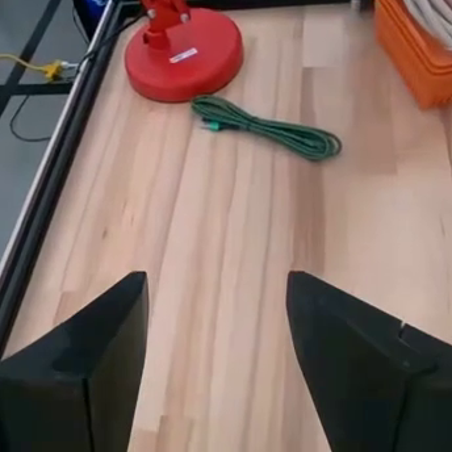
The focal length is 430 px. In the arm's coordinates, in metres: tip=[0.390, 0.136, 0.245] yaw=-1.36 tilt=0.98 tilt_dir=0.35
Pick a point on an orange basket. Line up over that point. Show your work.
Orange basket: at (446, 76)
Spot straight below the gripper: (271, 440)
Gap right in the picture ≈ 0.196 m
Gap up in the picture ≈ 0.280 m
Picture right, in the arm's axes = (cos(yaw), sin(yaw)) = (cos(-1.36), sin(-1.36)) = (0.209, -0.978)
Picture up, in the arm's axes = (-sin(yaw), cos(yaw)) = (0.978, 0.209)
Move = gap right × picture right + gap up × picture up = 0.196 × (0.209, -0.978) + 0.280 × (0.978, 0.209) = (0.315, -0.133) m
Target = tip + move = (0.390, 0.136) + (0.315, -0.133) = (0.705, 0.003) m
Length of the move = √(0.315² + (-0.133)²) = 0.342 m
Lined up to begin with (within 0.02 m)? 0.342 ≥ 0.02, so no
